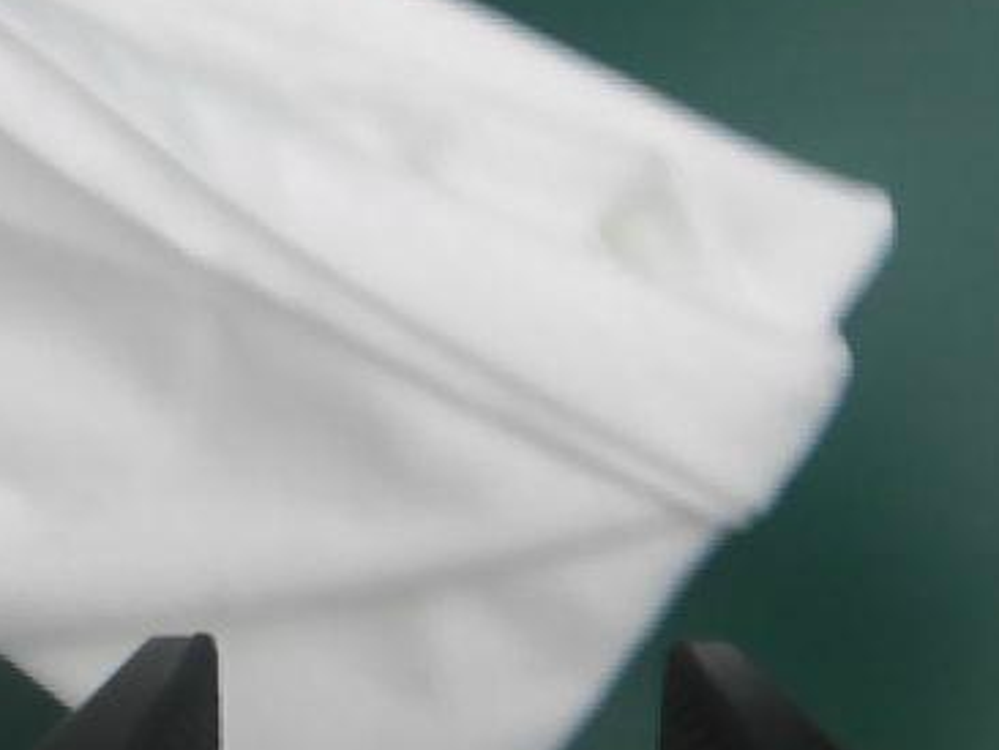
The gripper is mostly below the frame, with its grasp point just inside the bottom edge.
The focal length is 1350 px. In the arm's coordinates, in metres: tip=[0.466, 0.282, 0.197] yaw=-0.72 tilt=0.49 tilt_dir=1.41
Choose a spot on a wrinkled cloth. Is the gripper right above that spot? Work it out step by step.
Wrinkled cloth: at (72, 255)
Where the gripper would land: (598, 607)
Gap right in the picture ≈ -0.093 m
Gap up in the picture ≈ 0.059 m
Picture right, in the arm's axes = (cos(yaw), sin(yaw)) = (cos(-0.72), sin(-0.72)) = (0.752, -0.659)
Picture up, in the arm's axes = (-sin(yaw), cos(yaw)) = (0.659, 0.752)
Move = gap right × picture right + gap up × picture up = -0.093 × (0.752, -0.659) + 0.059 × (0.659, 0.752) = (-0.031, 0.106) m
Target = tip + move = (0.466, 0.282) + (-0.031, 0.106) = (0.435, 0.388) m
Length of the move = √((-0.031)² + 0.106²) = 0.110 m
Lined up (within 0.02 m)? 0.110 ≥ 0.02, so no
